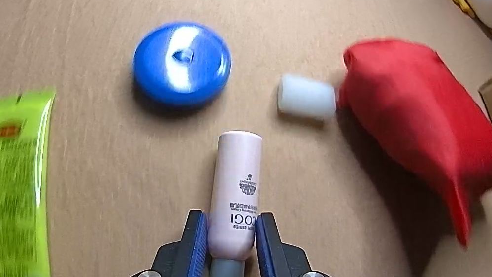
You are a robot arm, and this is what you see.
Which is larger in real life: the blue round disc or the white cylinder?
The blue round disc
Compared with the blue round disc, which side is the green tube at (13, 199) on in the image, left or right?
Left
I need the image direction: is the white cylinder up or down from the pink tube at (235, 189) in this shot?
Up
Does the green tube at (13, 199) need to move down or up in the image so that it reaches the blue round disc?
Up
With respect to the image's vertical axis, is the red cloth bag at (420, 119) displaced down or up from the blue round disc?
Down
